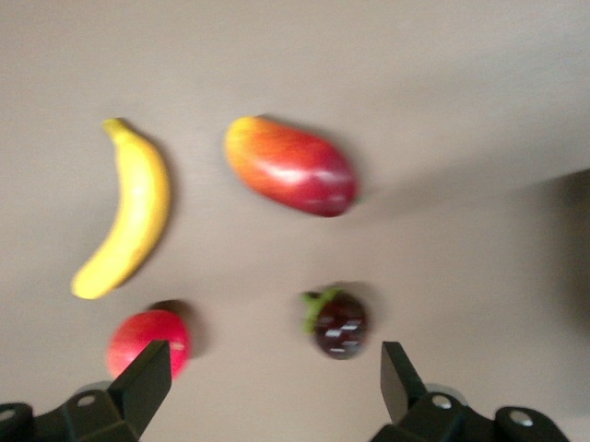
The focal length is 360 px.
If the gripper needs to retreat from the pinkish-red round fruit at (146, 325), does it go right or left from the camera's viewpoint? Right
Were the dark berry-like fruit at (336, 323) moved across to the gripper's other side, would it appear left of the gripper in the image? Yes
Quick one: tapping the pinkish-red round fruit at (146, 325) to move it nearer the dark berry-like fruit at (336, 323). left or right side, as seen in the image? Left
